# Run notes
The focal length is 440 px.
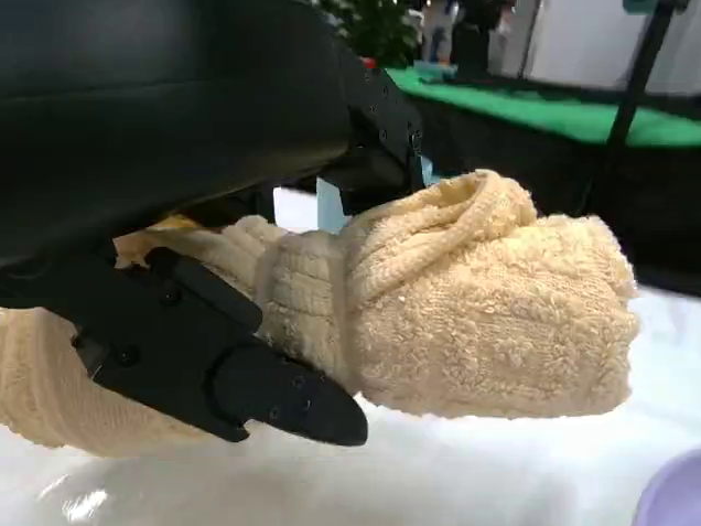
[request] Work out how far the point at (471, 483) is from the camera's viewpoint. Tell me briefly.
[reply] 7 in or so.
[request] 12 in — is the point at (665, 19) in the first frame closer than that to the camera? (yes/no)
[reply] no
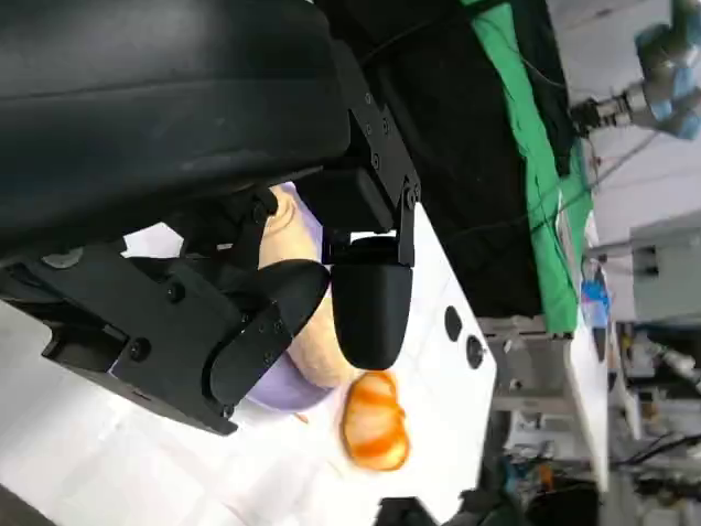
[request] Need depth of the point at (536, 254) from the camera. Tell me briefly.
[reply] Approximately 37 in.
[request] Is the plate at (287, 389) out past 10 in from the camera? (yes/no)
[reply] yes
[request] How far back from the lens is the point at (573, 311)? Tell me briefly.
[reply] Depth: 39 in.
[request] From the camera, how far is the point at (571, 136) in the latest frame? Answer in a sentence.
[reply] It's about 48 in away.
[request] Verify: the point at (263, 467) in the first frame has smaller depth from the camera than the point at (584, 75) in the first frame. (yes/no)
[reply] yes
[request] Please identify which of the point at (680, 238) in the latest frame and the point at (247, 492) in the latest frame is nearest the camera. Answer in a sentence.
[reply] Pretty sure it's the point at (247, 492) in the latest frame.
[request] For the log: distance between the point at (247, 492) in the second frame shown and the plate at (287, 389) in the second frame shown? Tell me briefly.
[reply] Around 3 in.
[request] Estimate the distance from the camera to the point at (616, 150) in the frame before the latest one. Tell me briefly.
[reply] Close to 27 in.
